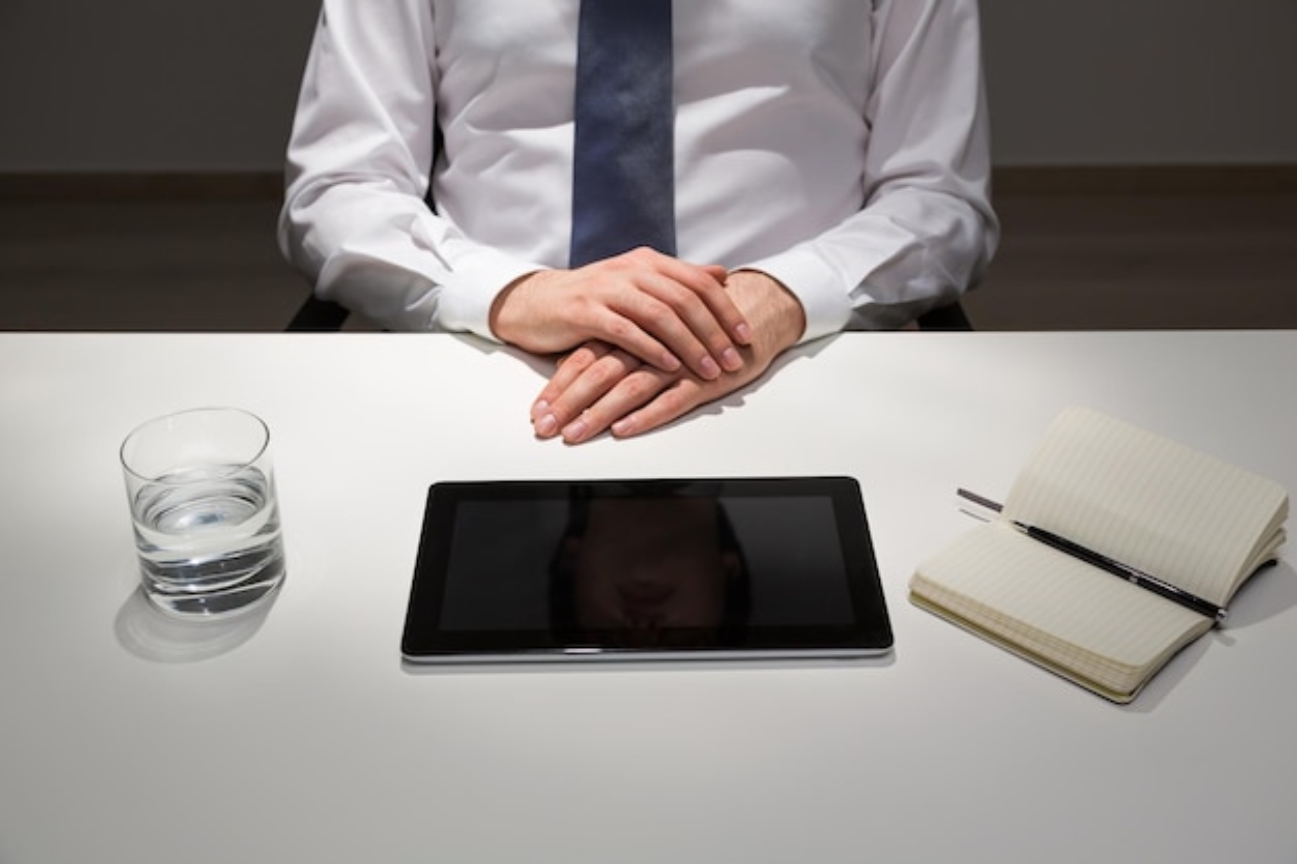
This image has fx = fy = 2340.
**Question:** I'd like the distance from the camera to the black pen. Report lengths in m.
**Answer:** 1.21 m

**Question:** If you measured straight from the black pen at (1111, 564) to the glass of water at (204, 510) with a ruler, what would you get? Report lengths in m.
**Answer:** 0.47 m

**Question:** What's the camera depth reading for the open notebook? Report lengths in m.
**Answer:** 1.21 m

**Question:** Can you tell me whether the shirt cuff at (811, 291) or the lined notebook page at (1055, 608) is closer to the camera?
**Answer:** The lined notebook page

